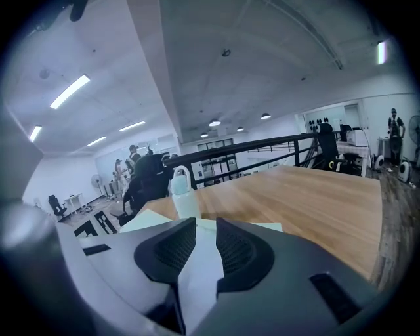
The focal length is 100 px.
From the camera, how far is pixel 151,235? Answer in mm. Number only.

61

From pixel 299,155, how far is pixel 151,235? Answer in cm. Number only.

164.2

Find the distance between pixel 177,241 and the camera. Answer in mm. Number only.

74

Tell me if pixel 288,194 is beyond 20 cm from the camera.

yep

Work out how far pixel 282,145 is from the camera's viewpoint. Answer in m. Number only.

4.816

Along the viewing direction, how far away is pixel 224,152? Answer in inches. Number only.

32.4

